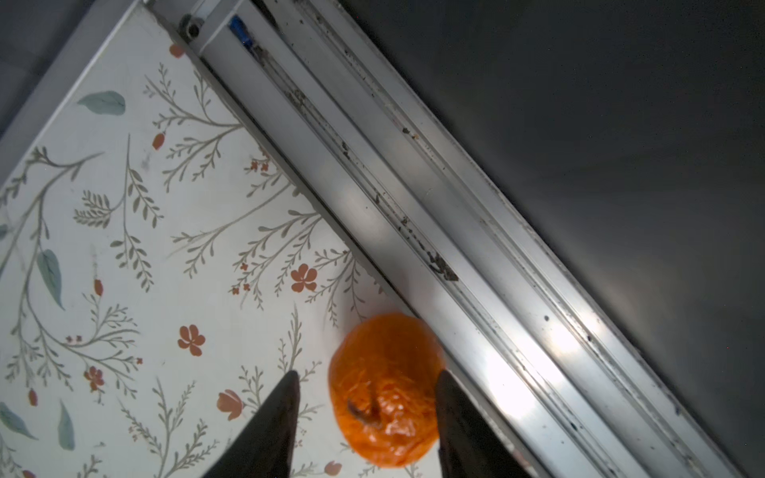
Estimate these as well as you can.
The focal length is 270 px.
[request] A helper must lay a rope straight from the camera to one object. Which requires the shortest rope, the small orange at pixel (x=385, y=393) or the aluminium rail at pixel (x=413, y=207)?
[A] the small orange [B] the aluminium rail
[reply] A
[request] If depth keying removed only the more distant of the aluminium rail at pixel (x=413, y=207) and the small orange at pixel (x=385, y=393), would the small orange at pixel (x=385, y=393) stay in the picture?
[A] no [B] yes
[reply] B
